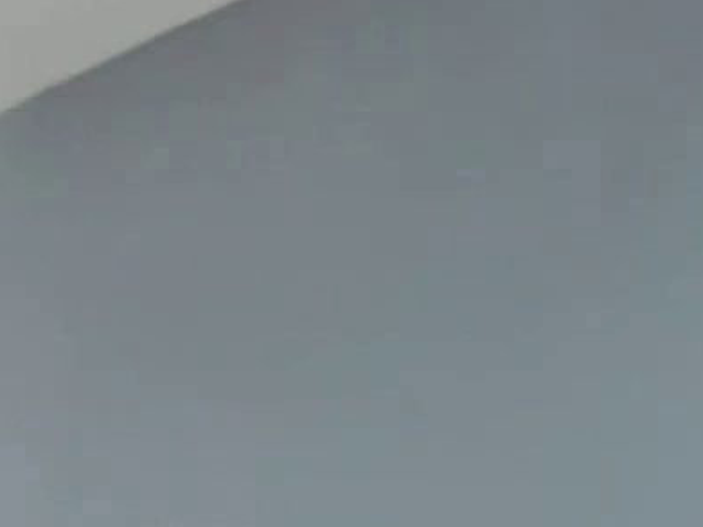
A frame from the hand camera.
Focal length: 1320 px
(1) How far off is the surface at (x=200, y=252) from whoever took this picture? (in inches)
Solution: 25.5 inches
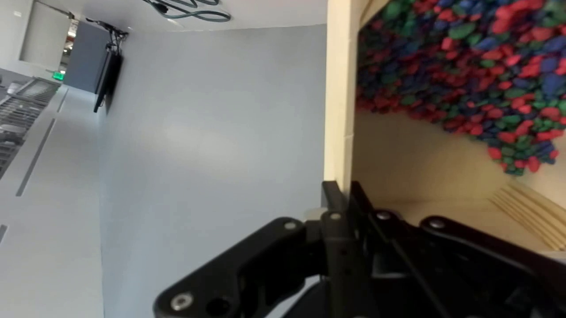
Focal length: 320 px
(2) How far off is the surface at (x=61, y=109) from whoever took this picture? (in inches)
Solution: 168.2 inches
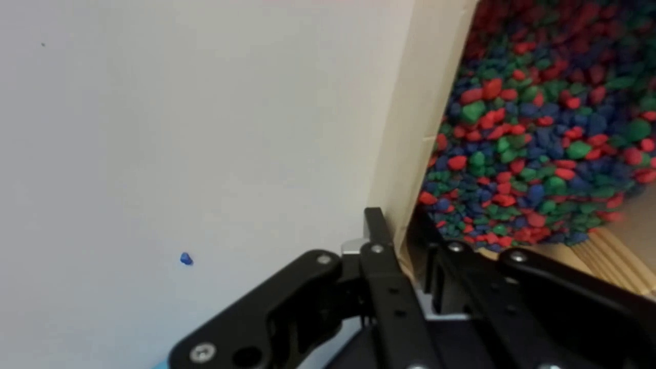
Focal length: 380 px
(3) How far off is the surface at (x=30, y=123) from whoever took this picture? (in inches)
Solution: 7.4 inches
